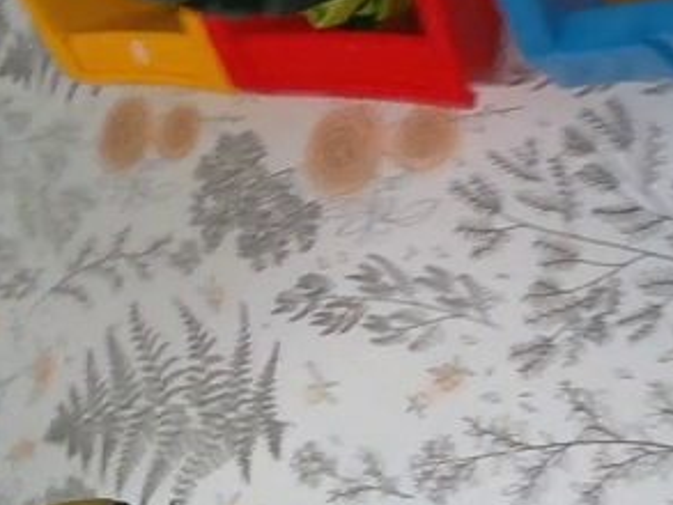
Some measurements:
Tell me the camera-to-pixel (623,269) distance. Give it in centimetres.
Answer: 30.8 cm
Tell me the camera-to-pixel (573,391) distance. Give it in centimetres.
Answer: 31.3 cm
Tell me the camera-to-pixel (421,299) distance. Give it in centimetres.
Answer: 35.6 cm
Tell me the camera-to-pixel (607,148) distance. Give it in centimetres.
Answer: 31.8 cm
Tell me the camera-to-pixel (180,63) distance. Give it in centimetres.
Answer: 40.8 cm
